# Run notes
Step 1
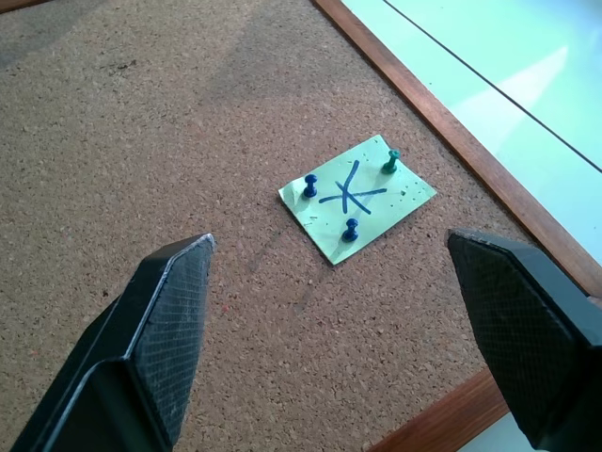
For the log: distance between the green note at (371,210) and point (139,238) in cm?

12.5 cm

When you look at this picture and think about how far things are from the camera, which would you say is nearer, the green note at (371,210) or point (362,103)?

the green note at (371,210)

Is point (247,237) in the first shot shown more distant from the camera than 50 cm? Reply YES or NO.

NO

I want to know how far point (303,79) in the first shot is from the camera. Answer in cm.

25.2 cm

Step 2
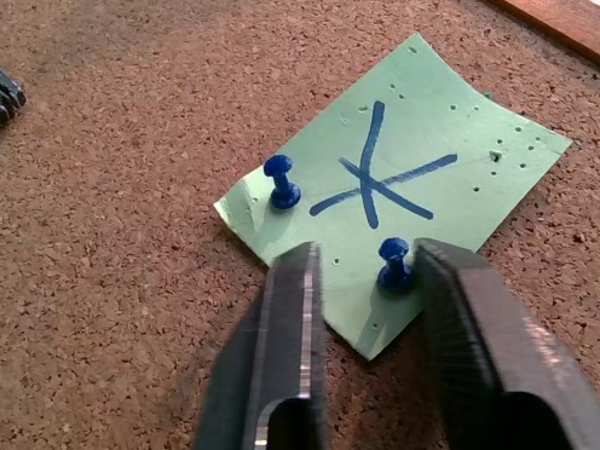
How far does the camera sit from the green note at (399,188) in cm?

11.7 cm

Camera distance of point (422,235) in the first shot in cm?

20.0 cm

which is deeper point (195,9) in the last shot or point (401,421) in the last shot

point (195,9) in the last shot

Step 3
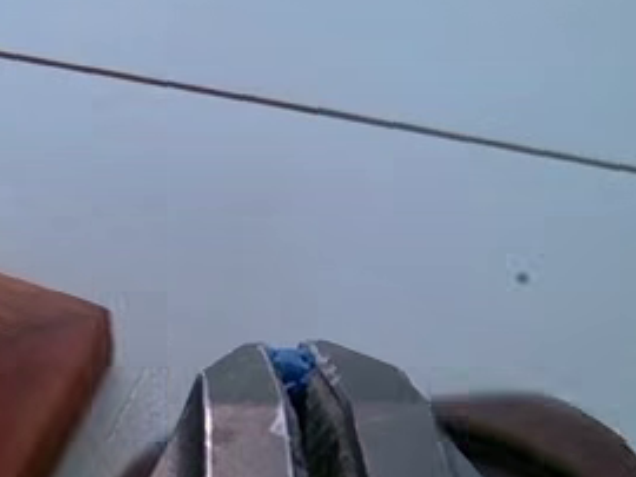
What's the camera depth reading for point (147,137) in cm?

20.2 cm

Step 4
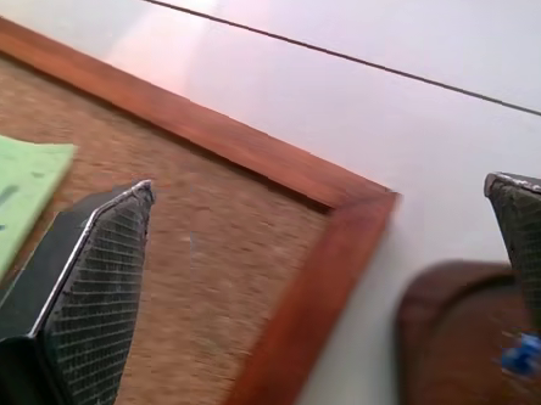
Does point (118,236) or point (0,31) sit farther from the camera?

point (0,31)

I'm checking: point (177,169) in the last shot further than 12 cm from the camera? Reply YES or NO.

YES

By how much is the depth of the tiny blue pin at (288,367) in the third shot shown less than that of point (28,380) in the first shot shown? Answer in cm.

6.7 cm

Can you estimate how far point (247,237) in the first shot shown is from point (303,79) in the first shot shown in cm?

12.4 cm

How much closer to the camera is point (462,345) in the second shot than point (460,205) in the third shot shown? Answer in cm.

12.1 cm

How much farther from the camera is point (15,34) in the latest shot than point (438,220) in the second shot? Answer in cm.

11.4 cm

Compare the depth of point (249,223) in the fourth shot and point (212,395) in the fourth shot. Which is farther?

point (249,223) in the fourth shot

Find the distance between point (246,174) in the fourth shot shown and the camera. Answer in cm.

18.4 cm

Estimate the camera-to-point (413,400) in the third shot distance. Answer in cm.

8.1 cm

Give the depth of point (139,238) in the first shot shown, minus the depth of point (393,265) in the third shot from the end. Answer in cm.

9.6 cm

